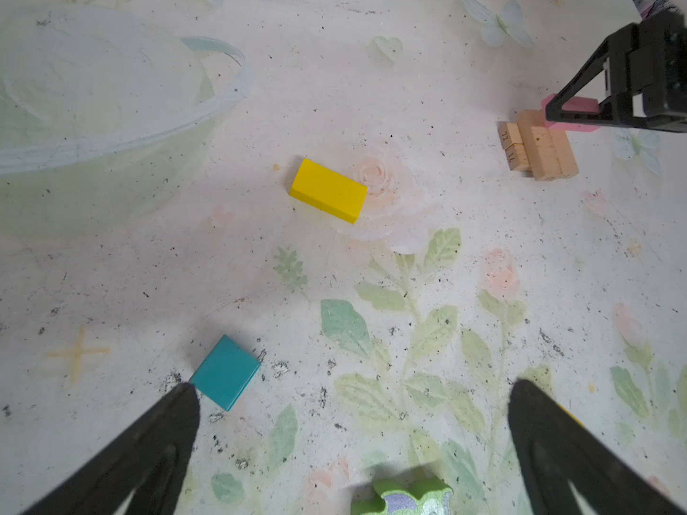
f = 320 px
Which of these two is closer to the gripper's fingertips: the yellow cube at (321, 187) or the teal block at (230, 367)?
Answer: the teal block
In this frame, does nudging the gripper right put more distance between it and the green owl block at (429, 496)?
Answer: no
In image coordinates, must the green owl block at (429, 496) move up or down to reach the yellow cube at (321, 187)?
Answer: up
